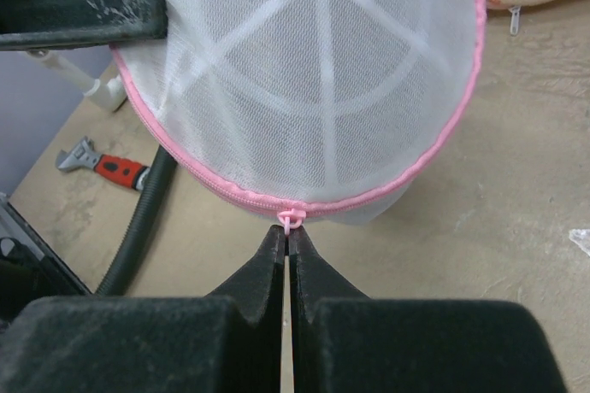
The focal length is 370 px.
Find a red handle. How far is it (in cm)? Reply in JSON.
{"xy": [121, 170], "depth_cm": 48.4}
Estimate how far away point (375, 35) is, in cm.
13.1
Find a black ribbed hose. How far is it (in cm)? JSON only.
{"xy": [124, 268], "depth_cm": 39.5}
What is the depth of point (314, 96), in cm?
13.2
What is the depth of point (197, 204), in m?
0.41
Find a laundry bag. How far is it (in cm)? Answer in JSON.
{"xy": [300, 90], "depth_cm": 13.1}
